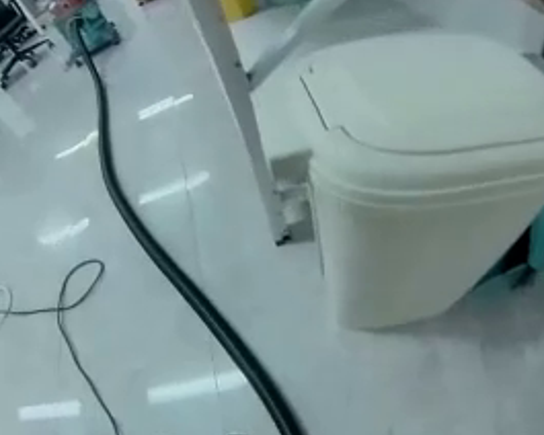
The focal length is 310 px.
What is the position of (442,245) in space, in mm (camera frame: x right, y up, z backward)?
(177, -23, -315)

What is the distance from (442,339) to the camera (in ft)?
1.73

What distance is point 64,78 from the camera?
1776mm

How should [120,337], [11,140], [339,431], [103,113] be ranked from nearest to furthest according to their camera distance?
[339,431]
[120,337]
[103,113]
[11,140]

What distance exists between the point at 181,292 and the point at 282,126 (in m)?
0.48

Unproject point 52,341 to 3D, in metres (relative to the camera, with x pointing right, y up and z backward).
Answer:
(-0.573, -0.312, -0.640)

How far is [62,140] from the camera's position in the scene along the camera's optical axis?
4.101ft

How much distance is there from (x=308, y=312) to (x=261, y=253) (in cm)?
17.5

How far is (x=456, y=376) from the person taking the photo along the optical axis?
483mm

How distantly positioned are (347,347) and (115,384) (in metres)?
0.50

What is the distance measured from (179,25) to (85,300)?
170.0cm

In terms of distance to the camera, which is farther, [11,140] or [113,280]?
[11,140]

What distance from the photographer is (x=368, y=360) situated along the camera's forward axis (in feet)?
1.72

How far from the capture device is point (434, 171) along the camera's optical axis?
232mm

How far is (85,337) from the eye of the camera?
0.63m

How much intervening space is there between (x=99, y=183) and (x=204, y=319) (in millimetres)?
676

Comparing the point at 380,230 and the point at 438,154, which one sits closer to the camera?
the point at 438,154

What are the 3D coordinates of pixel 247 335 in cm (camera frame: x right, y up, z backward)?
(-4.4, -23.2, -58.5)

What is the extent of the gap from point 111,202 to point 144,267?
1.017ft

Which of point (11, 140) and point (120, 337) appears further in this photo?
point (11, 140)

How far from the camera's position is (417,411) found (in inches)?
18.05

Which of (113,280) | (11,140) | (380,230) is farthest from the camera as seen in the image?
(11,140)

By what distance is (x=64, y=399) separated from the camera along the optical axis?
54.0 centimetres
